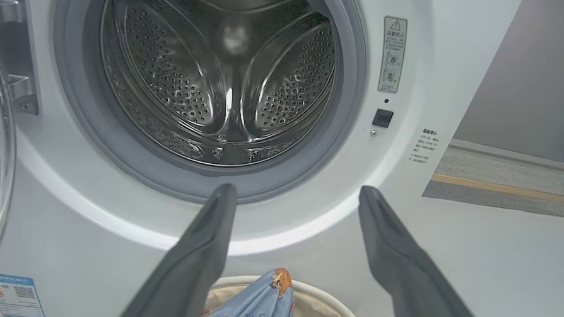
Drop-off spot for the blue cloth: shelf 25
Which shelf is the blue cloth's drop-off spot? Shelf 25
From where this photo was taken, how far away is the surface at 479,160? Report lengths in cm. about 131.3 cm
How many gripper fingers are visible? Two
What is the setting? In front of a washing machine
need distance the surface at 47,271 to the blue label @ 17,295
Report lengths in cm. about 9.2 cm
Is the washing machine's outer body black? No, the washing machine's outer body is white.
